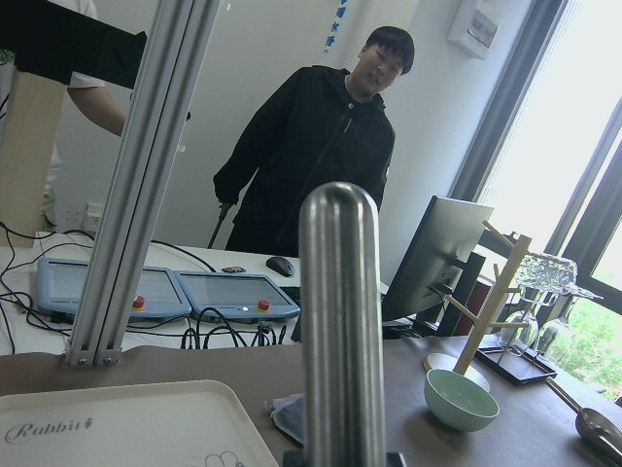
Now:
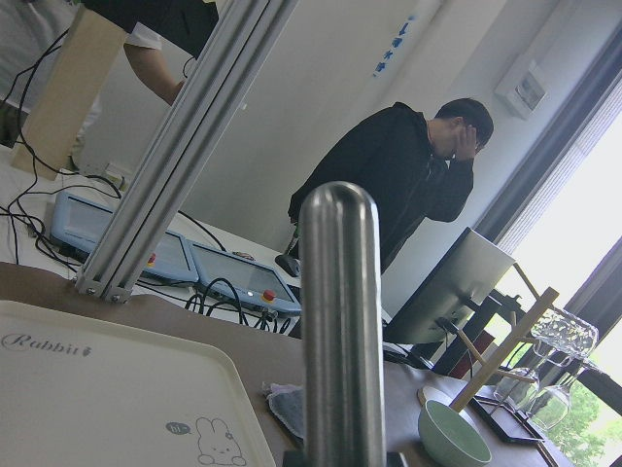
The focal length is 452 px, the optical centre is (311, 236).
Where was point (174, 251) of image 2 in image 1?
[162, 287]
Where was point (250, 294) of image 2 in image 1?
[245, 309]
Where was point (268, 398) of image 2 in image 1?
[272, 415]
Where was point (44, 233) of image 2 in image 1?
[32, 307]
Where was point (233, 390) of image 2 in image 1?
[237, 417]
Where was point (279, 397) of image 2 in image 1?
[283, 411]
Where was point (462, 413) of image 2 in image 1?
[468, 370]
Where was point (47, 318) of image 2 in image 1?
[45, 402]
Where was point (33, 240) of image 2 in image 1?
[24, 316]
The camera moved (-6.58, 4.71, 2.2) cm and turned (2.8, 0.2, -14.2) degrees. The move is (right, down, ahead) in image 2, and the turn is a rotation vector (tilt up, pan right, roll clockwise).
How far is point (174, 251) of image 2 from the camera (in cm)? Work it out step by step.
Match in image 1: (162, 287)
Lens distortion: small
With the camera's turn undone = (162, 287) rotated by (-2.8, -0.2, 14.2) degrees = (149, 271)
Disparity in x = 149 − 174 = -25 px
Pixels from centre = 149 − 311 = -162 px
Depth = (focal length × move right − pixels from centre × move ahead) / disparity = (452 × (-6.58) − (-162) × 2.2) / (-25) = (-2974.16 − (-356.4)) / (-25) = -2617.76 / (-25) = 104.7 cm
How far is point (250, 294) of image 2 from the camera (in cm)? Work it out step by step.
Match in image 1: (245, 309)
Lens distortion: small
With the camera's turn undone = (245, 309) rotated by (-2.8, -0.2, 14.2) degrees = (224, 313)
Disparity in x = 224 − 250 = -26 px
Pixels from centre = 224 − 311 = -87 px
Depth = (focal length × move right − pixels from centre × move ahead) / disparity = (452 × (-6.58) − (-87) × 2.2) / (-26) = (-2974.16 − (-191.4)) / (-26) = -2782.76 / (-26) = 107.0 cm
